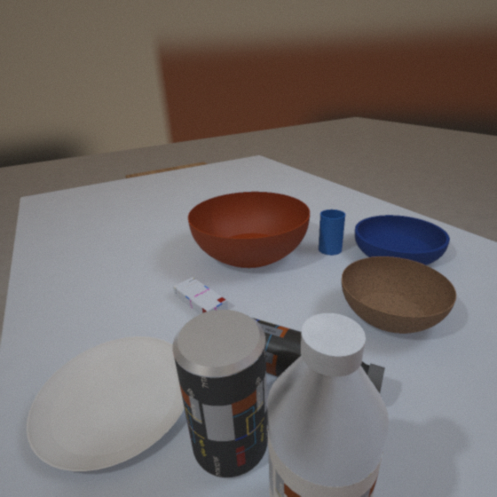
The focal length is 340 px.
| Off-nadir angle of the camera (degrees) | 62 |
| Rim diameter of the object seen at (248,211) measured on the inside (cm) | 19.7 |
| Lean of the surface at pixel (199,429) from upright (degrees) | 0 |
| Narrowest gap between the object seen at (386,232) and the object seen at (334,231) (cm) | 1.9 |
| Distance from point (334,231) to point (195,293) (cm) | 24.5 |
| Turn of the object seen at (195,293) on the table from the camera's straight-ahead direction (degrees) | 41 |
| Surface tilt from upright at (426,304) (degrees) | 45 |
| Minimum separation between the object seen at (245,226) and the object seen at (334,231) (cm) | 1.8 |
